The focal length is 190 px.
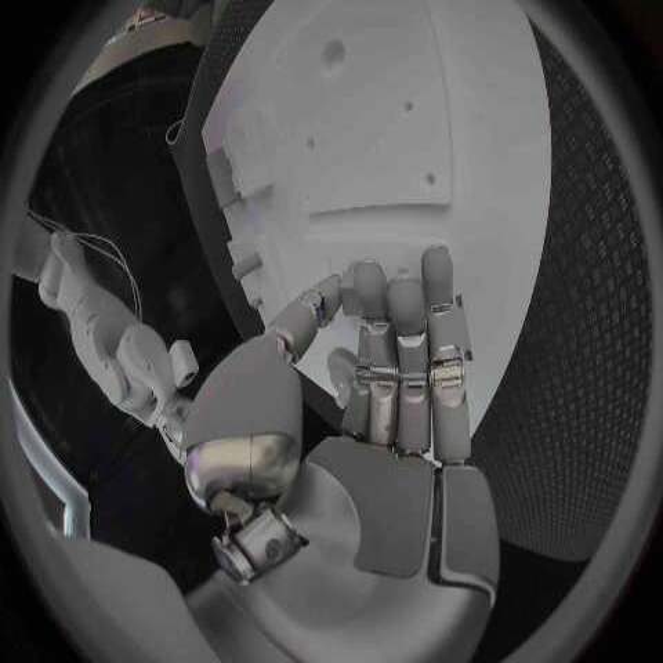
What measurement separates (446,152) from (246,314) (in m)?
0.512

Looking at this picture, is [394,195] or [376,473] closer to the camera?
[376,473]

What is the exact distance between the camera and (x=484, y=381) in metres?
0.112

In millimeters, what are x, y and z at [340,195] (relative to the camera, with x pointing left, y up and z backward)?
(-5, 72, -112)

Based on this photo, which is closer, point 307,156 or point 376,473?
point 376,473

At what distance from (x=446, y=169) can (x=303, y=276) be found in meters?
0.153

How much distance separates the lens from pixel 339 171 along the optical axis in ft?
0.341

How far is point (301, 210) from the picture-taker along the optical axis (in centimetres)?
15.2

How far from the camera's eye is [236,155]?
0.501 ft

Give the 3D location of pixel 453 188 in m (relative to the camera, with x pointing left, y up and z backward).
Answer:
(-0.062, 0.059, -0.075)

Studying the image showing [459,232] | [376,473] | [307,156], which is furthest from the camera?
[307,156]

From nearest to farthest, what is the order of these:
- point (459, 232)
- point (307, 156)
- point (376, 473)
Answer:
point (376, 473), point (459, 232), point (307, 156)

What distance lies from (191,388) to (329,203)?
1.481 meters

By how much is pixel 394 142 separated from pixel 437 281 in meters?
0.062

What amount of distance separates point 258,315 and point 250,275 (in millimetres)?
149

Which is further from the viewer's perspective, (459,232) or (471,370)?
(471,370)

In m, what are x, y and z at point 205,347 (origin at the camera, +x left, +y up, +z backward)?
(0.973, -0.098, -1.229)

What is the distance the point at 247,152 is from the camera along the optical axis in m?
0.142

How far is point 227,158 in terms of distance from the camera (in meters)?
0.164

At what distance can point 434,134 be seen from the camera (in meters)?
0.063

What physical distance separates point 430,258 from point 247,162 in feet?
0.599

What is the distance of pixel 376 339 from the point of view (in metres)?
0.098

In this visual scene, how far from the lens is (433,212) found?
88 millimetres
